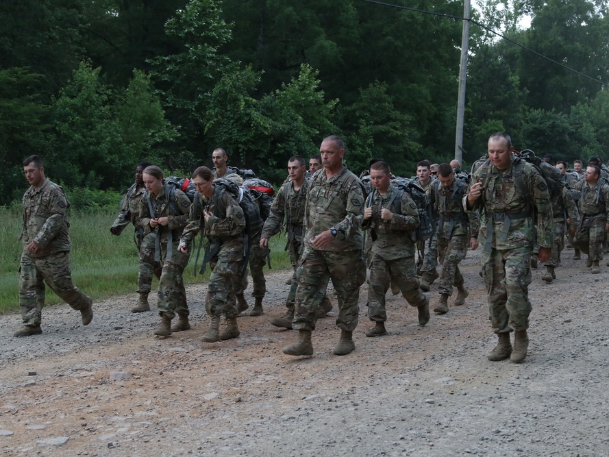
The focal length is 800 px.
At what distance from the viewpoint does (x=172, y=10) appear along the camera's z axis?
3689 centimetres

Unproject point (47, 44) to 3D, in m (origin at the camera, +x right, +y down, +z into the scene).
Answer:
(-9.39, -6.71, 29.19)

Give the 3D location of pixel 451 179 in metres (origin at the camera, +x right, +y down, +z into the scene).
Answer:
(2.13, -0.71, 11.63)

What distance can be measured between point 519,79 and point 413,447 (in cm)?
5893

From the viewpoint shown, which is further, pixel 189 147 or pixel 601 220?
pixel 189 147

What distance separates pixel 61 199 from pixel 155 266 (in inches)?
72.7

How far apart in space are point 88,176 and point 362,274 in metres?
19.5

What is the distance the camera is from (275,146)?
30.4m

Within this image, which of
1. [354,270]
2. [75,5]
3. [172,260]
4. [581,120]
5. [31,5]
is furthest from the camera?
[581,120]

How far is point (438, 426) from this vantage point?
19.3 ft

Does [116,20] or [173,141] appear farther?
[116,20]

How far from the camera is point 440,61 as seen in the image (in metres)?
44.3

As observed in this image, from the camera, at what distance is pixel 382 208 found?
9398mm

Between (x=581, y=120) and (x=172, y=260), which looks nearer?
(x=172, y=260)

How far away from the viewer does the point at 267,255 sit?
10.3 meters

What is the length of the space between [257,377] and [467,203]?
2605 mm

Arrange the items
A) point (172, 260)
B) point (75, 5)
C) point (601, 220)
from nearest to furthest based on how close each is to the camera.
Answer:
point (172, 260) < point (601, 220) < point (75, 5)

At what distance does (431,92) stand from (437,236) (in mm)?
34433

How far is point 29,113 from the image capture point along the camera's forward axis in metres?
24.2

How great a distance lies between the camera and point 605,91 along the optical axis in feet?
252

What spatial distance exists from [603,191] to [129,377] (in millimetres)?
10544

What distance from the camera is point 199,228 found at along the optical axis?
9.37 metres

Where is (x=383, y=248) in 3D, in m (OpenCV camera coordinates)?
(0.92, 0.23, 9.39)
